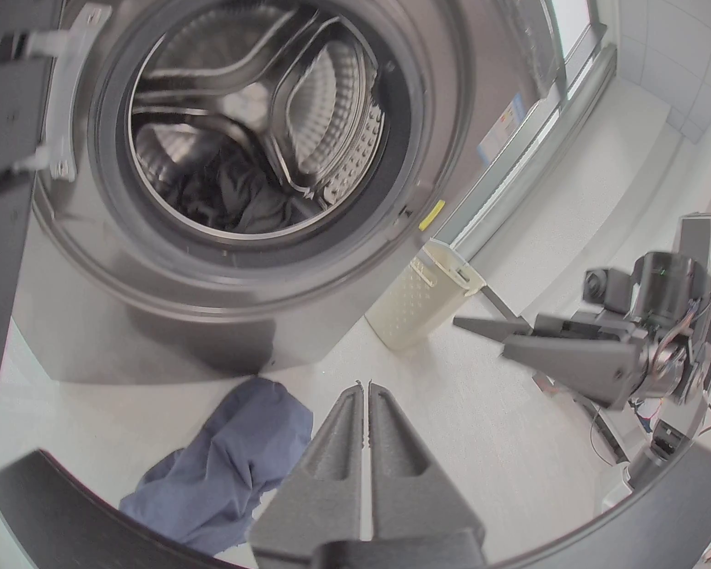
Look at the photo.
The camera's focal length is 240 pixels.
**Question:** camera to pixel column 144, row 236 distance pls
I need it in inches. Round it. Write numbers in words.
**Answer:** Seven inches.

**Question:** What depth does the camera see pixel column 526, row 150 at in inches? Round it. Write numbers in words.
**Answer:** Sixty inches.

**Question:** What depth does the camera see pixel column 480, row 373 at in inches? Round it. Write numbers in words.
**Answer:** Forty-three inches.

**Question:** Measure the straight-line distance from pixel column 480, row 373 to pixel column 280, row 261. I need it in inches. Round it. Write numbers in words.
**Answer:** Forty-seven inches.

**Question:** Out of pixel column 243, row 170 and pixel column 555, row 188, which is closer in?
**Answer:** Pixel column 243, row 170.

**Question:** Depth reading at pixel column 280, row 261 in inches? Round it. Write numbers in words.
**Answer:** Twelve inches.

